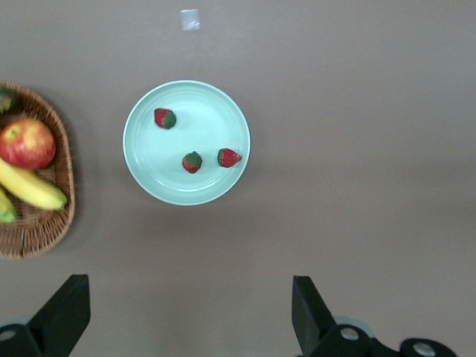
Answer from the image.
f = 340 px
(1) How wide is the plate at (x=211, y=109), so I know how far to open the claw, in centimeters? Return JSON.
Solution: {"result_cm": 19.9}
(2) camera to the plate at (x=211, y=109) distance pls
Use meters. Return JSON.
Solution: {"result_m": 0.550}
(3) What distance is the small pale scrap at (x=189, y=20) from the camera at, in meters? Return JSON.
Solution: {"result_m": 0.528}
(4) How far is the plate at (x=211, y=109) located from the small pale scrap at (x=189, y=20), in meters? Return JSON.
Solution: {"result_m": 0.140}
